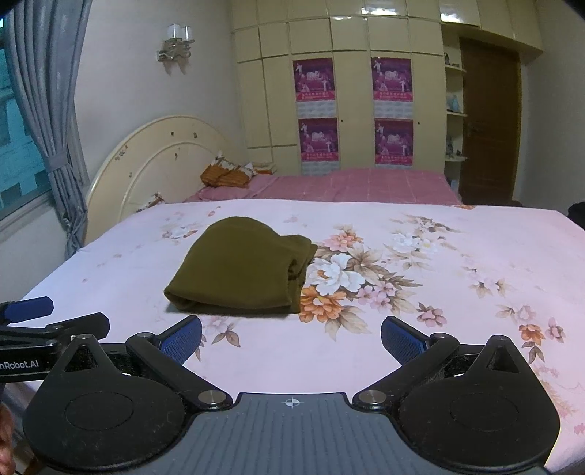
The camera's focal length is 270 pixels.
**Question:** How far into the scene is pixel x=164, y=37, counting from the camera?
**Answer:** 1.23 m.

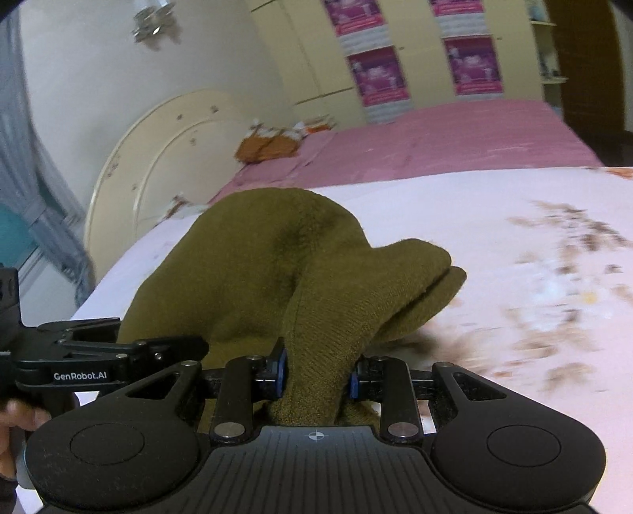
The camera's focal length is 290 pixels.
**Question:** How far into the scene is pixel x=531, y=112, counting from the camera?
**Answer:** 1.07 m.

